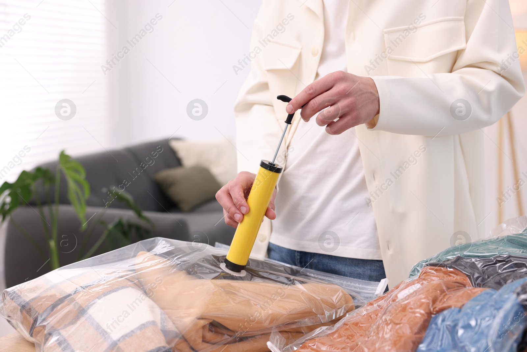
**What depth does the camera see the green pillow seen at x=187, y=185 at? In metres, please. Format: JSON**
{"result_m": 2.313}

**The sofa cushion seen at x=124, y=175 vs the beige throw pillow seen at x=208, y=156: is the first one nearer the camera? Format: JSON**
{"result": true}

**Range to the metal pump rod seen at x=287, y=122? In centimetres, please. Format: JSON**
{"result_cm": 84.5}

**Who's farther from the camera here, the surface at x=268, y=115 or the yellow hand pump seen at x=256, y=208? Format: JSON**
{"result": "surface at x=268, y=115"}

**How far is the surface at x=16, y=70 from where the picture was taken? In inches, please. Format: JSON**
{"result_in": 86.0}

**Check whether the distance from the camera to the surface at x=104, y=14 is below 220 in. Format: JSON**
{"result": true}

